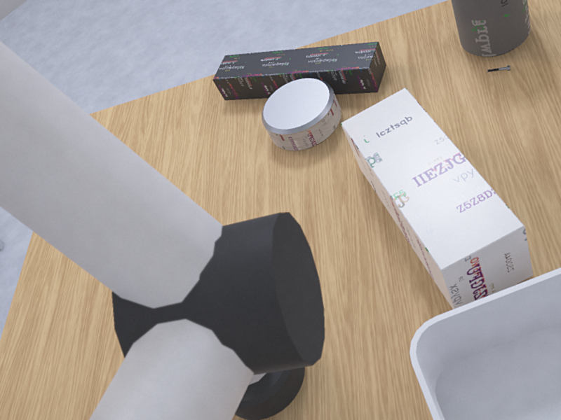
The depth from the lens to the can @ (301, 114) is 71.1cm.
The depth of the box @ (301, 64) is 76.1cm.
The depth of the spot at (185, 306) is 24.1cm.
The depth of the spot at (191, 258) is 24.1cm.
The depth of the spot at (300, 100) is 72.6cm.
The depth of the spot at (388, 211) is 62.9cm.
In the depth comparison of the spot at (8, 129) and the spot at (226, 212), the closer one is the spot at (8, 129).
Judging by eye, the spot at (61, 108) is 23.3cm from the camera.
